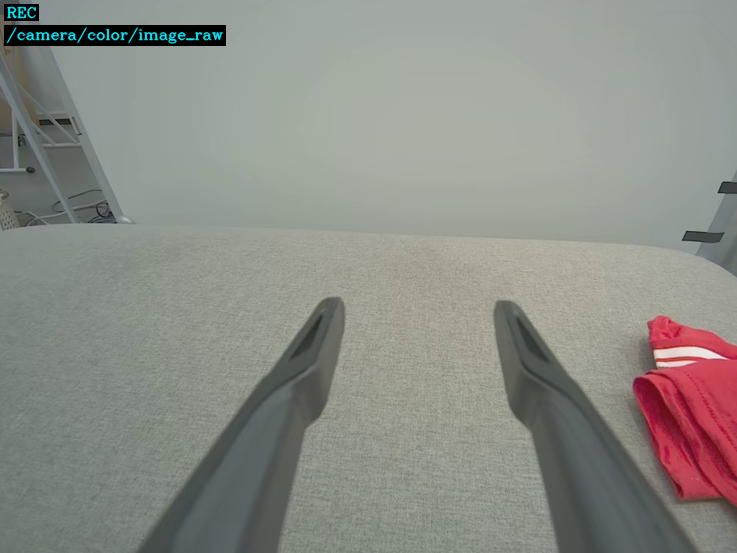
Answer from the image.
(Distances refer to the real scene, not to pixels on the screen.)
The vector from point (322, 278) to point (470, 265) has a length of 6.4 in.
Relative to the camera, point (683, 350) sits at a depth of 10.0 in.
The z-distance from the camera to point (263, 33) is 23.0 in.
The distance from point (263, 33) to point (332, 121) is 6.3 in.
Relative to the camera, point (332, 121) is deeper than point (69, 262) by 6.4 in.
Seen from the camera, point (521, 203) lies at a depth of 25.2 in.
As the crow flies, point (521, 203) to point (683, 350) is 16.9 in.
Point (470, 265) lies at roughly 16.4 in from the camera.
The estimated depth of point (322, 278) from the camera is 15.9 in.
